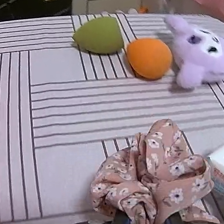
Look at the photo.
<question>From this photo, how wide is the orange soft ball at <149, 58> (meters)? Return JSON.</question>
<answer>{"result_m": 0.046}</answer>
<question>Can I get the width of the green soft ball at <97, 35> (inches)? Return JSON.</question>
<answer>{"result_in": 2.0}</answer>
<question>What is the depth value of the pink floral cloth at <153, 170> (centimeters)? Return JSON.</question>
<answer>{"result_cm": 14.1}</answer>
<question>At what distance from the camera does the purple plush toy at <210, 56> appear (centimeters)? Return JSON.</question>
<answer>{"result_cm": 30.1}</answer>
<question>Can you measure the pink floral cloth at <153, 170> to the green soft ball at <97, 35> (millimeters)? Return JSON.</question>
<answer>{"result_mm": 214}</answer>
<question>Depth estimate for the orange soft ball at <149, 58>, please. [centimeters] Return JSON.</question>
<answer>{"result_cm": 29.2}</answer>
